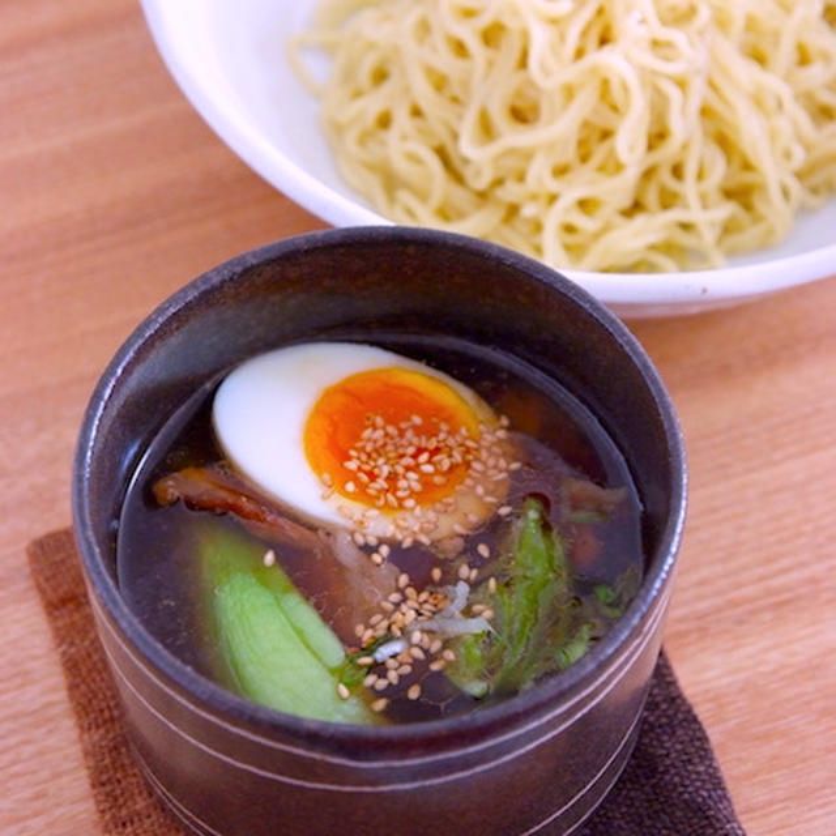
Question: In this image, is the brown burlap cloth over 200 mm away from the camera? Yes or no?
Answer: yes

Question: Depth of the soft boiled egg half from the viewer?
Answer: 401 mm

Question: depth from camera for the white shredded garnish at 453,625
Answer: 361 mm

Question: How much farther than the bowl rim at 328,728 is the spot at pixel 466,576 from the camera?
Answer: 65 mm

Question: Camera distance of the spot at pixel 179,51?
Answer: 472 mm

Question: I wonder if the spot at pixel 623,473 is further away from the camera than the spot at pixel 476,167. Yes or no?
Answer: no

